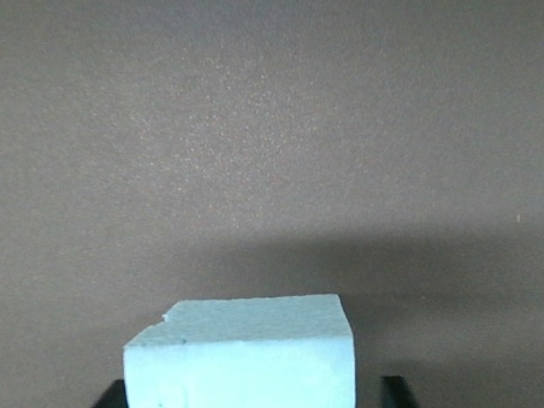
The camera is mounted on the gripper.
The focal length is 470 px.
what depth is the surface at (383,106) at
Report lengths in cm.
16.5 centimetres.
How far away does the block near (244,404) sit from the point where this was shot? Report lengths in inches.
4.1 inches.
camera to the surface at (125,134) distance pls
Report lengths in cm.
17.1 centimetres.
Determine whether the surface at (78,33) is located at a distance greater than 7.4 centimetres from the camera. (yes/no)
Yes.
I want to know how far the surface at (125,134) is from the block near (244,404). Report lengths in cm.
10.8 centimetres.
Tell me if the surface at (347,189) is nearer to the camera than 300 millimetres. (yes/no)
Yes.
